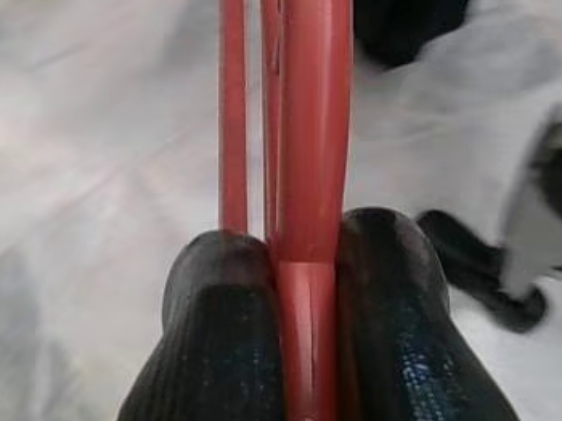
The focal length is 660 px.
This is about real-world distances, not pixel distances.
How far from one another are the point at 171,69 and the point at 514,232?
1.602ft

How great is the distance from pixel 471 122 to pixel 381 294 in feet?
2.750

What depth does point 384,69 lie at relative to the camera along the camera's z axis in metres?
0.876

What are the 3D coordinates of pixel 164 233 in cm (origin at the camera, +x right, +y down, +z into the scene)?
(-14.5, 2.9, 79.8)

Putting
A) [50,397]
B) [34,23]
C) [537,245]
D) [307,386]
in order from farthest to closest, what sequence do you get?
[34,23]
[50,397]
[537,245]
[307,386]

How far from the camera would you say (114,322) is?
0.763 m

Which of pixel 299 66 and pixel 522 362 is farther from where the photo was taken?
pixel 522 362

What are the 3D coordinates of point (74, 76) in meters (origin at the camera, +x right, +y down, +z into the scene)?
(-0.274, -0.178, 0.843)

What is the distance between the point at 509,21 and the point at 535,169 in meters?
0.474

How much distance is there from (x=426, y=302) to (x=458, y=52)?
34.55 inches

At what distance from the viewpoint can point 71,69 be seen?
84.4cm

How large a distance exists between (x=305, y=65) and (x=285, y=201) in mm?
17

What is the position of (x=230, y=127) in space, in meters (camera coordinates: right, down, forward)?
(-0.012, -0.019, 0.147)

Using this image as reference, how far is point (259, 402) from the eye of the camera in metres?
0.061

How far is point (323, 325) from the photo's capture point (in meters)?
0.076

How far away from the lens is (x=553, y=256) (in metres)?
0.580

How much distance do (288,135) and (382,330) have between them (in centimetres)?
2.8

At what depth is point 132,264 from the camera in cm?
78.4

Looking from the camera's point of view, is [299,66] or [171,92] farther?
[171,92]

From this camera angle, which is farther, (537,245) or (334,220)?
(537,245)

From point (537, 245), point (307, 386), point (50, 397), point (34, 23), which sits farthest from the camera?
point (34, 23)

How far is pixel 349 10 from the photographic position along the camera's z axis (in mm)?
82

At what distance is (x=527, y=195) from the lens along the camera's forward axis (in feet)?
1.755
